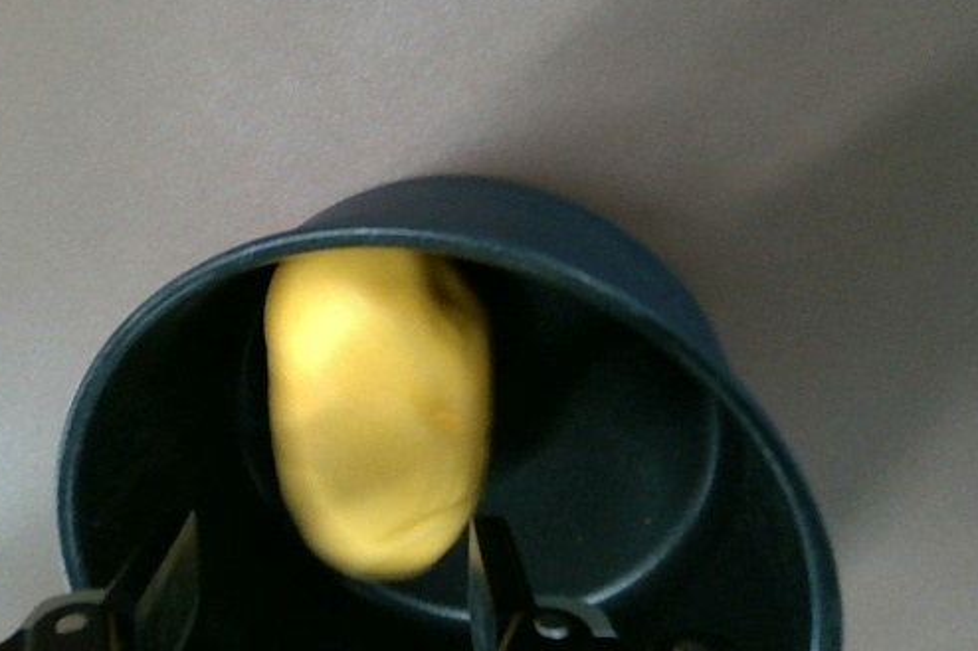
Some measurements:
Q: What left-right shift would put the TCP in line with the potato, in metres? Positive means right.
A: +0.009
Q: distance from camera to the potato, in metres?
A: 0.167
